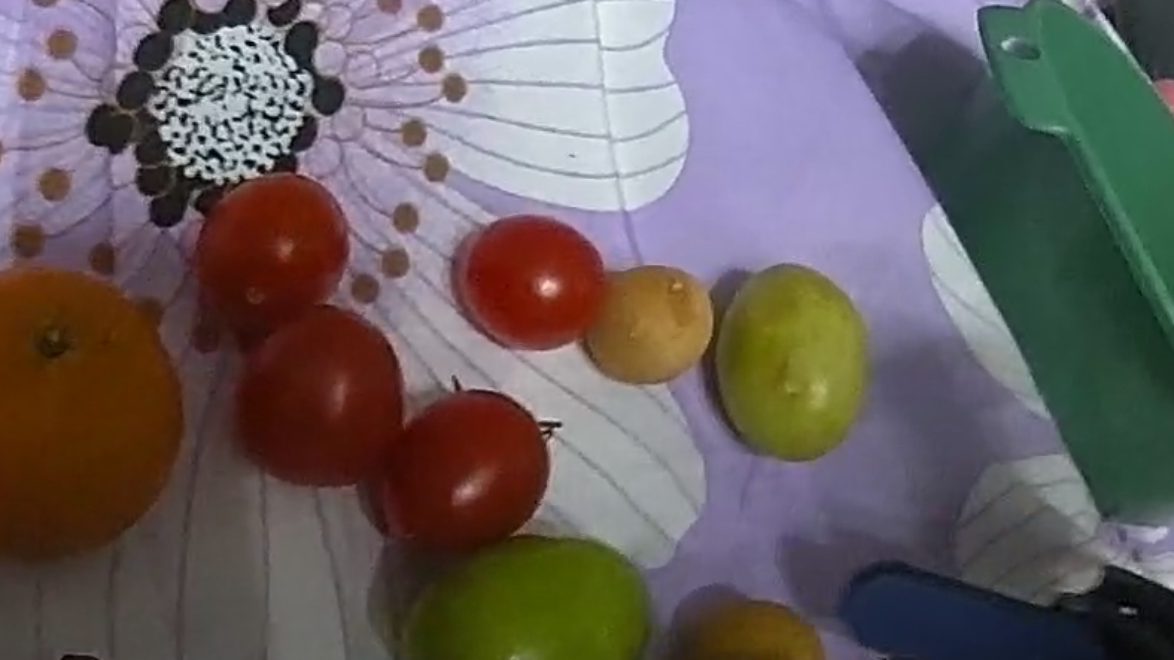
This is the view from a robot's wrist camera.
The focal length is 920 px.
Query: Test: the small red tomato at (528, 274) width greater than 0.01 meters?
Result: yes
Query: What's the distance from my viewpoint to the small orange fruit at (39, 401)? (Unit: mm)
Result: 106 millimeters
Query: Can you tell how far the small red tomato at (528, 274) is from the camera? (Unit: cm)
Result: 17.4 centimeters
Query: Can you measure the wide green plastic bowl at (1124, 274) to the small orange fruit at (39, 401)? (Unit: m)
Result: 0.252 meters
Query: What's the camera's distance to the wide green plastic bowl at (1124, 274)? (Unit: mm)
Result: 206 millimeters
